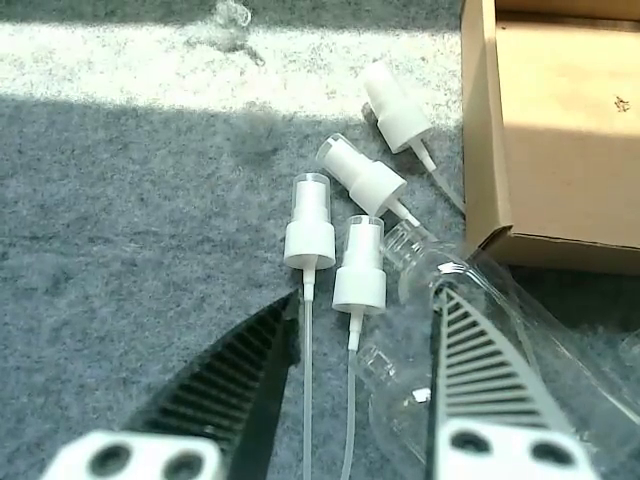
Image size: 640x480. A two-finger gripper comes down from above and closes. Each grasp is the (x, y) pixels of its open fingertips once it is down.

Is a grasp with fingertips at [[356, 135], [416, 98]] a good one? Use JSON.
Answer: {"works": true}

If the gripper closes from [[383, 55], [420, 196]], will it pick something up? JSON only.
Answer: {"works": false, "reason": "blocked"}

